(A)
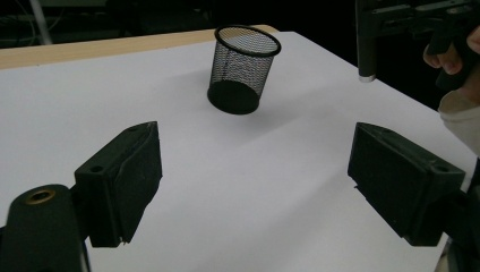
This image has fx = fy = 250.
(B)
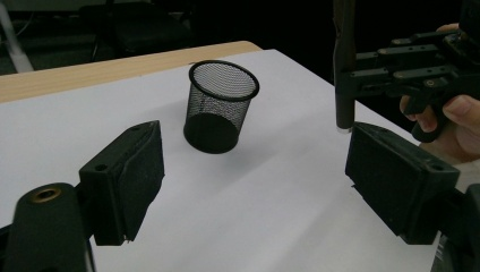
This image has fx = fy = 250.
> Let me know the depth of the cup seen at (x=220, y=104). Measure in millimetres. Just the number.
287
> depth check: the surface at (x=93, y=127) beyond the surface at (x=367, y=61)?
Yes.
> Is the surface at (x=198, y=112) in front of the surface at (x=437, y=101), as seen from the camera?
No.
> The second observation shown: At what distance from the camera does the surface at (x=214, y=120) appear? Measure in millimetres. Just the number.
307
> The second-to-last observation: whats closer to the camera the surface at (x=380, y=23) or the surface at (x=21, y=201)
surface at (x=21, y=201)
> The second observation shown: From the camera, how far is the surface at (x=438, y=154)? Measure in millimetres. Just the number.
271
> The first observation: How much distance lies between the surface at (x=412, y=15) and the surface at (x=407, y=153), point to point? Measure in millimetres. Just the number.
200
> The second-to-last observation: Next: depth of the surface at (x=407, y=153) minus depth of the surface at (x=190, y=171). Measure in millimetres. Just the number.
-196
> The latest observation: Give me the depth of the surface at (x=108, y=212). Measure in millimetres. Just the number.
69
